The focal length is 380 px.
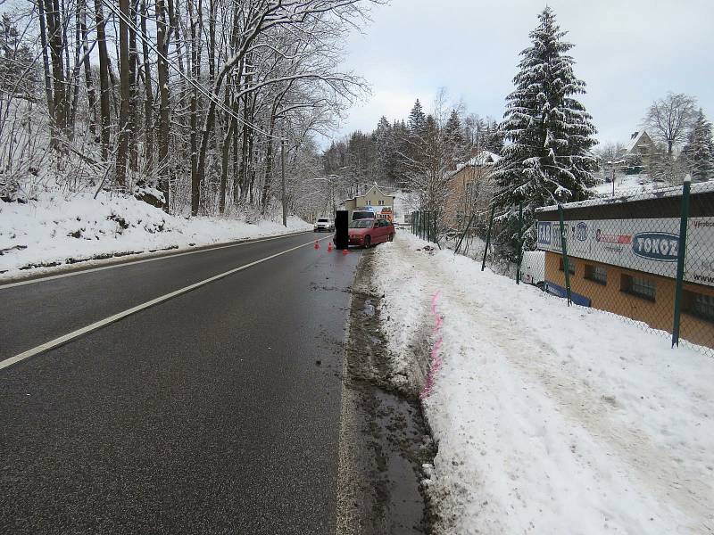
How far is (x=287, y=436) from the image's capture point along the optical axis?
263 centimetres

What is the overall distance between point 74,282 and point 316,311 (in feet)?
15.3

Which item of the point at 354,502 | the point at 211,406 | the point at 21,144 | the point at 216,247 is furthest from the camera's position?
the point at 216,247

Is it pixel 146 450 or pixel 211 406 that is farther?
pixel 211 406

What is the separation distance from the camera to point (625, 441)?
266cm

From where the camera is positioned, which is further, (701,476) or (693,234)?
(693,234)

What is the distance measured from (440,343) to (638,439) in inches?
84.6

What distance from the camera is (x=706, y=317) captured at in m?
4.96

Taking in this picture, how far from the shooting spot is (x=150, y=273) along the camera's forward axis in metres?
8.42

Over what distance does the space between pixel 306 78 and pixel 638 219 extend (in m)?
20.1

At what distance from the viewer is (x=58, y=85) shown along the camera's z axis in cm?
1758

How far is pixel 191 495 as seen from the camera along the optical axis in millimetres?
2041

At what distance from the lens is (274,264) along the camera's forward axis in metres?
11.2

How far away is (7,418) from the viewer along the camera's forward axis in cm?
263

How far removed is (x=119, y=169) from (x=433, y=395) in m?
15.0

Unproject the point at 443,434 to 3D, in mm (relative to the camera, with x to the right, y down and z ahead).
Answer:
(617, 1199, 2736)

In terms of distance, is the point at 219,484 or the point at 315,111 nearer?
the point at 219,484

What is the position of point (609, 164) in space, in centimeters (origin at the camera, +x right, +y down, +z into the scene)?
(4632, -1894, 7019)

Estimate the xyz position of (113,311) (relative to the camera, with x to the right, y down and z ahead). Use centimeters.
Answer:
(-334, 61, 525)

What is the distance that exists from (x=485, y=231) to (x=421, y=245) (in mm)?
7454

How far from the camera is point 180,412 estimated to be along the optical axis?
9.32 feet

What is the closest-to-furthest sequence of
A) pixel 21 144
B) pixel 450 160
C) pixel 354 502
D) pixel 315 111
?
pixel 354 502 → pixel 21 144 → pixel 450 160 → pixel 315 111

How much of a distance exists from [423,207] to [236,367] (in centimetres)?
2027
